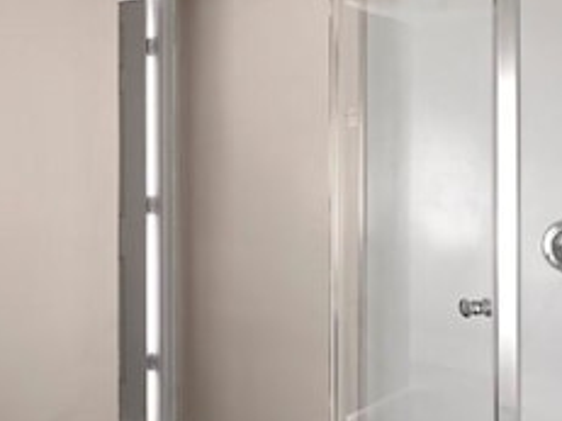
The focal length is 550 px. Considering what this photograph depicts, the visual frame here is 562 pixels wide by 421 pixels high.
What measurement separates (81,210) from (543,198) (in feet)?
4.74

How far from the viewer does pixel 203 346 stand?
8.74 feet

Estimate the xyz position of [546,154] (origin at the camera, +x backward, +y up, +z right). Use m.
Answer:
(-2.01, 0.18, 0.77)

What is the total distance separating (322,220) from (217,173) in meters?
0.52

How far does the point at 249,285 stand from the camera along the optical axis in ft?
8.36

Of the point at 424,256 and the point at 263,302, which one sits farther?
the point at 263,302

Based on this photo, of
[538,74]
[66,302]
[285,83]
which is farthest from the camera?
[285,83]

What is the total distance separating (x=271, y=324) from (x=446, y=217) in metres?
0.91

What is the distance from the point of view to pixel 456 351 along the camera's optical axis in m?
2.05

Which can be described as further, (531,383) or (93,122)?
(531,383)

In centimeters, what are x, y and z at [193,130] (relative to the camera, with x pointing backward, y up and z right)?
(-260, 39, -45)

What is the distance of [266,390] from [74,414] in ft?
3.71

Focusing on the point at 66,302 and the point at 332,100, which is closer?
the point at 66,302

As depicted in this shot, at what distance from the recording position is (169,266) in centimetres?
261

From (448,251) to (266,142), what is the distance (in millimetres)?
860

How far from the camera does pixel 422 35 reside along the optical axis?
2.04m

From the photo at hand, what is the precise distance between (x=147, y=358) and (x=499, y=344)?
1802mm

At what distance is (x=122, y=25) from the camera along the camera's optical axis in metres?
2.54

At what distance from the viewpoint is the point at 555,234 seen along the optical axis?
2.01 m

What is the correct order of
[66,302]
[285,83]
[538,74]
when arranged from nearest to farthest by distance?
[66,302] < [538,74] < [285,83]

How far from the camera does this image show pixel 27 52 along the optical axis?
1.33 meters

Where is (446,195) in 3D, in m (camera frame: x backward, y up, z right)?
(-2.01, 0.06, 0.49)

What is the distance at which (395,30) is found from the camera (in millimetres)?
2040
